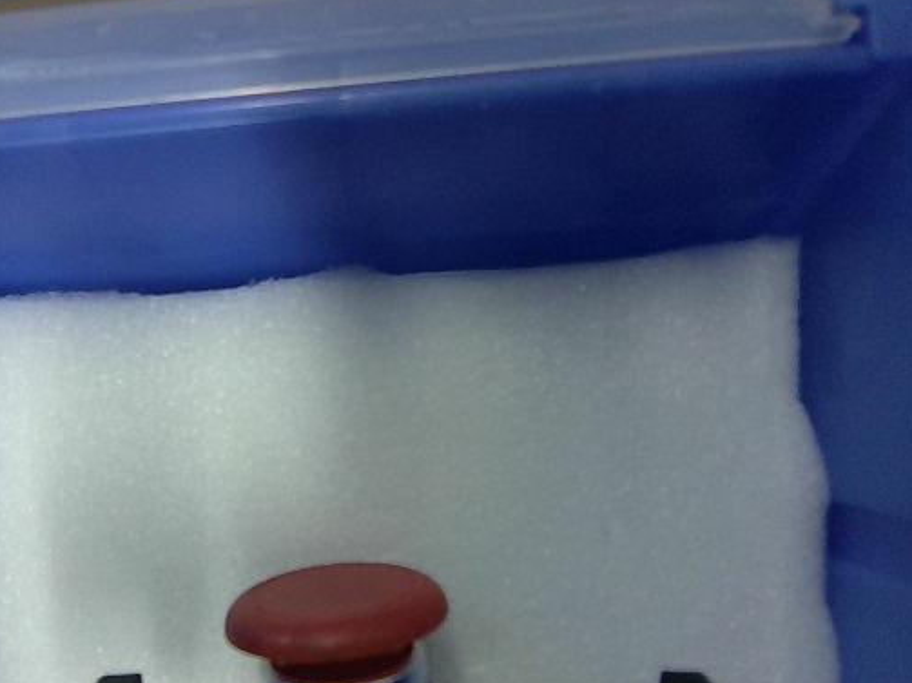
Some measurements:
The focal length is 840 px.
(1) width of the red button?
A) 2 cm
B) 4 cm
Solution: B)
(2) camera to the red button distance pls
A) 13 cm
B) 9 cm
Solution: A)
